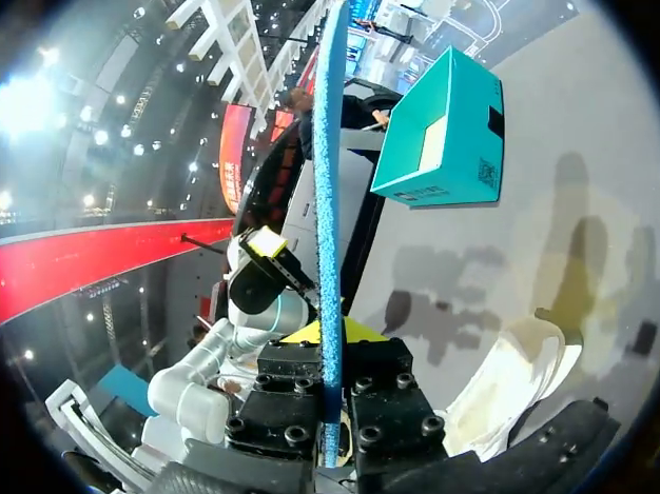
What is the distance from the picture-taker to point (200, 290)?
20.720 ft

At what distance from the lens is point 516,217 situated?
257 millimetres

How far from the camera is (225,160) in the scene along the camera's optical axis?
6.032 meters

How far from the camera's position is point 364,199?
2642 millimetres

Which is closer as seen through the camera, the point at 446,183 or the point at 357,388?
the point at 357,388

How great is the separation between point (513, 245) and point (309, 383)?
0.343 m

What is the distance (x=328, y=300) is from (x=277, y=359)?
0.033 meters

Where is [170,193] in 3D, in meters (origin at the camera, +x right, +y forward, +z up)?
(-4.508, 4.997, 1.467)

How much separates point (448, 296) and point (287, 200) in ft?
8.030

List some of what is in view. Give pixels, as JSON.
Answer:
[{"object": "sneaker", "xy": [517, 389]}]

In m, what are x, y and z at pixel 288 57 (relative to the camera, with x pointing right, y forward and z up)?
(-1.555, 5.877, 6.897)

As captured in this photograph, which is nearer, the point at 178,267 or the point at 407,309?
the point at 407,309

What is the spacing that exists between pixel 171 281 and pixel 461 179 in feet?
24.914

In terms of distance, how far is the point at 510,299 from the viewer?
0.237 m

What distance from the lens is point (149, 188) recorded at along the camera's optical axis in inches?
166.13

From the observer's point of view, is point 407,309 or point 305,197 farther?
point 305,197

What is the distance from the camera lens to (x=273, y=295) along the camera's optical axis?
31.2cm

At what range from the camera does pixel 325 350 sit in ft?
0.231
